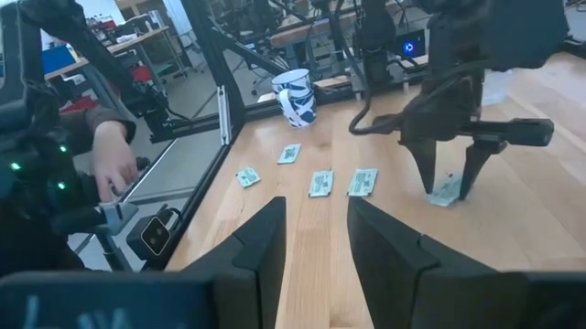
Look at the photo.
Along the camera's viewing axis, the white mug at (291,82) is 24.0 in out.
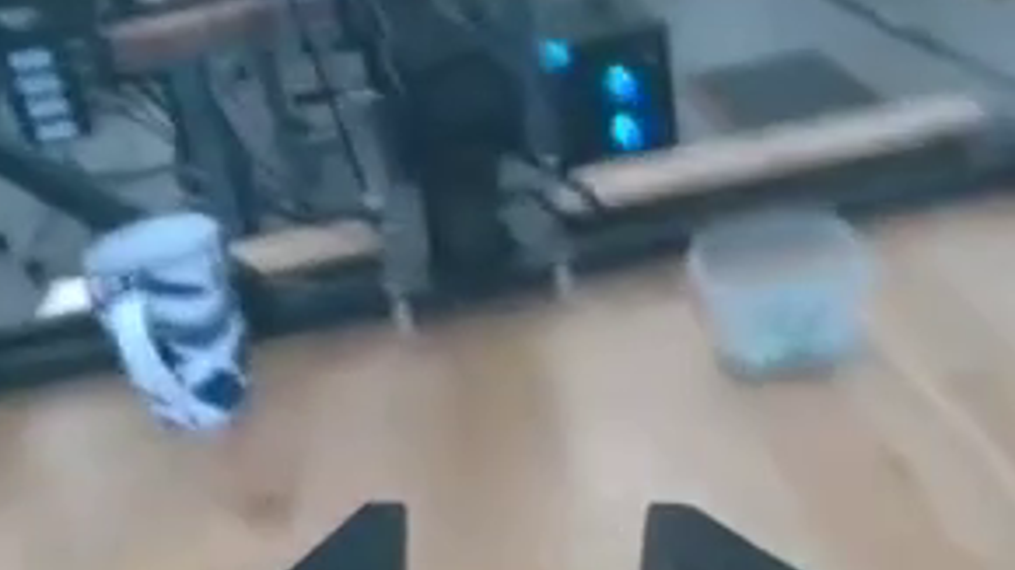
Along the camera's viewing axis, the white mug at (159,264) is 25.2 in out.
